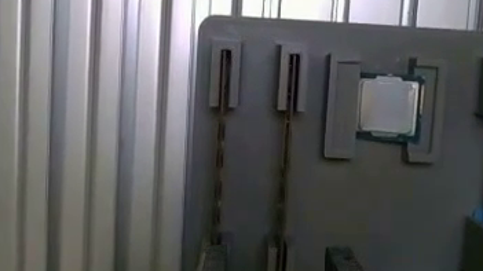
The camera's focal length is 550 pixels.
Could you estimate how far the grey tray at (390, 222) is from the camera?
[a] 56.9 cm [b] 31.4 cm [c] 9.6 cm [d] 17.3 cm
b

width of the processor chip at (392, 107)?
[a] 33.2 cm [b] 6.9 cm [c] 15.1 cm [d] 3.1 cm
d

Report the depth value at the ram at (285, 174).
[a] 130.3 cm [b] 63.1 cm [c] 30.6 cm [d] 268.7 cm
c

